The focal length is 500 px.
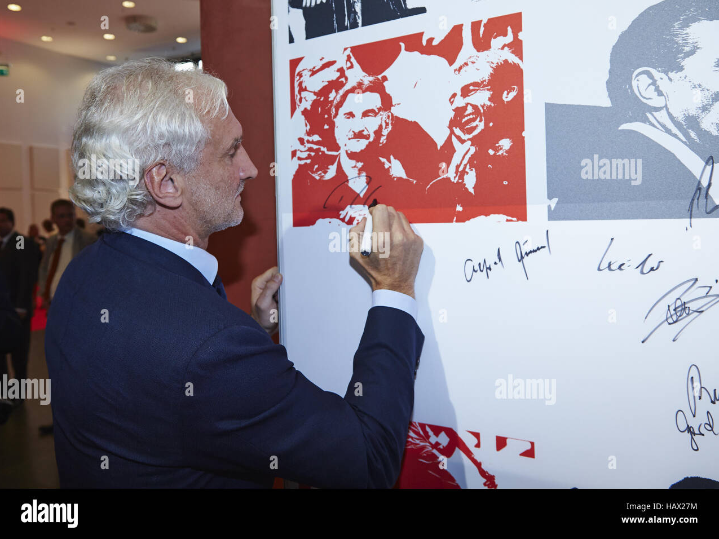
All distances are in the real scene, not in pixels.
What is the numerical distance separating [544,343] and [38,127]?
900 cm

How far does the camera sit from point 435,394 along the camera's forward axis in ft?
3.64

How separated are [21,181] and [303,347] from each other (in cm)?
829

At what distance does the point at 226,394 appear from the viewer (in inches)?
31.1

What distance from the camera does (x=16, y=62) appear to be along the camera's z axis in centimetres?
732

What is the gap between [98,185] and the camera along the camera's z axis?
0.94 meters

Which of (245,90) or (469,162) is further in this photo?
(245,90)

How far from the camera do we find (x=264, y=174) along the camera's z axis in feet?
4.63

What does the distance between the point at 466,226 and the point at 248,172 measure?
0.48m

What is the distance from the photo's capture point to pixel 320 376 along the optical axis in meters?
1.26

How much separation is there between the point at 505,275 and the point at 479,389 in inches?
9.7

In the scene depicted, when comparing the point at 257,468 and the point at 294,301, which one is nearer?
the point at 257,468

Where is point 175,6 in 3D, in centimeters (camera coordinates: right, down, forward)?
(-210, -301, 567)

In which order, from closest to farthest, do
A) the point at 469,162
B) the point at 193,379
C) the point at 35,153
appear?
the point at 193,379 < the point at 469,162 < the point at 35,153

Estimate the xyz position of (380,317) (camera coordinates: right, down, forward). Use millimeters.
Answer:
(42, 97, 1008)

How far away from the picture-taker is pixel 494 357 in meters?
1.02

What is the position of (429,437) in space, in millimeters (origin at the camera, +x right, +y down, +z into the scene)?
(160, 382, 1129)

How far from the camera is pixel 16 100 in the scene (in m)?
7.57

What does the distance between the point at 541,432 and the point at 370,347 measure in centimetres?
38

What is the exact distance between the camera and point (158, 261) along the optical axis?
3.05ft

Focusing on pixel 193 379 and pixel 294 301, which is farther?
pixel 294 301

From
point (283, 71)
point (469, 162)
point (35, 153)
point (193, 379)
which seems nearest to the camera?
point (193, 379)

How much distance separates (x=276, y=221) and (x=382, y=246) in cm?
46
